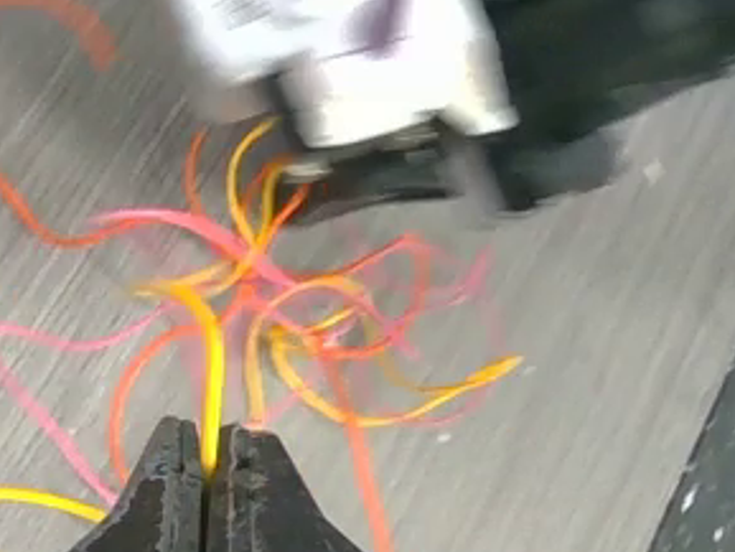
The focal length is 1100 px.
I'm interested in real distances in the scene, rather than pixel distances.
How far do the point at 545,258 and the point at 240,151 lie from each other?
0.480ft

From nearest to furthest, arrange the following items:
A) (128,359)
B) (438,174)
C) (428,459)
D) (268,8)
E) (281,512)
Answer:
(281,512)
(268,8)
(438,174)
(128,359)
(428,459)

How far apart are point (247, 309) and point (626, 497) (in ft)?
0.68

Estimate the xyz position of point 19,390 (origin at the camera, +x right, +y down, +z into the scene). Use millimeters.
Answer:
(-97, 32, 296)

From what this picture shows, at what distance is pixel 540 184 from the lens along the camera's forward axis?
0.793 ft

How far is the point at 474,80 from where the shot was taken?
0.23 m

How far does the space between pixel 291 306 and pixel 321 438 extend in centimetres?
4.6

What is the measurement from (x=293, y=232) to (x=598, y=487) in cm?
18.3

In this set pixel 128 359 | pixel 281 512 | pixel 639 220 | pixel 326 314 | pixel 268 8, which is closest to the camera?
pixel 281 512

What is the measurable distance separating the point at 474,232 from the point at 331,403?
3.48 inches

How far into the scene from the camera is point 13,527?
29.4cm

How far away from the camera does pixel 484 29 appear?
0.24m

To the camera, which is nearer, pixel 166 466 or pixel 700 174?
pixel 166 466

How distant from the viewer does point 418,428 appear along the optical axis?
15.47 inches

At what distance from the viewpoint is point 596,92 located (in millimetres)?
246

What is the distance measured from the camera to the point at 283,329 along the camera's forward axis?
355mm

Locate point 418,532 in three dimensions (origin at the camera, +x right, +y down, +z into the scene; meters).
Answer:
(0.017, 0.091, 0.392)

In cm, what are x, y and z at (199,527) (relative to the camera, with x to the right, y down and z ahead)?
(-1.6, 2.4, 10.2)

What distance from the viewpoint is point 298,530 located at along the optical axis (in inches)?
3.97

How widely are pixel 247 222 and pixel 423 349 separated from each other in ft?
0.28

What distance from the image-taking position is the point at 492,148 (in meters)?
0.24

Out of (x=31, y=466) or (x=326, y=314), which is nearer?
(x=31, y=466)

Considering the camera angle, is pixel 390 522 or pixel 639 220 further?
pixel 639 220
